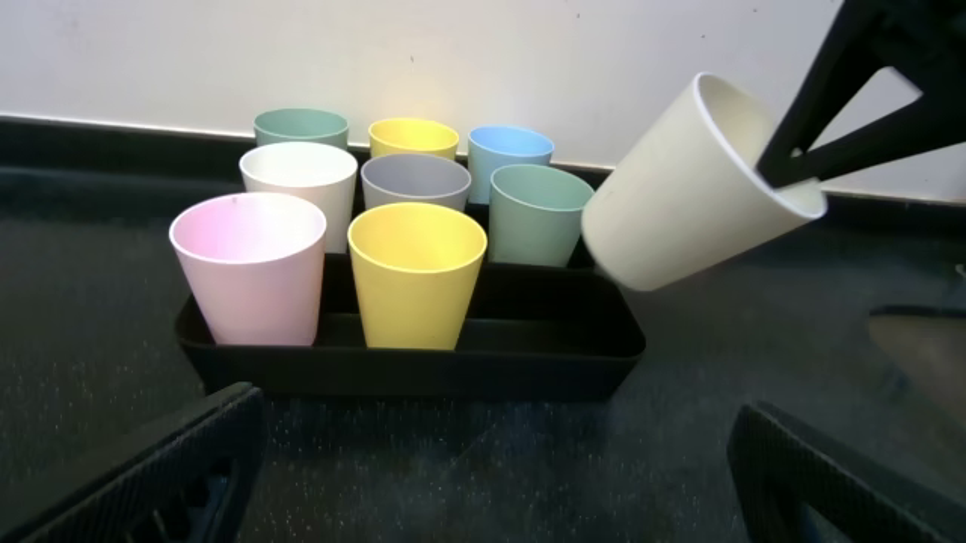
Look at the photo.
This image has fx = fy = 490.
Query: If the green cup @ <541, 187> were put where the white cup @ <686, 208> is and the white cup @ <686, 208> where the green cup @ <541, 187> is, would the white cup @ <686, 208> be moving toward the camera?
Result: No
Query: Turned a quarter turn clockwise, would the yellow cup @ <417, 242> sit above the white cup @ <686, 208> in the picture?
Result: Yes
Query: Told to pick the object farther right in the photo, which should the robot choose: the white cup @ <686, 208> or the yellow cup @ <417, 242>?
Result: The white cup
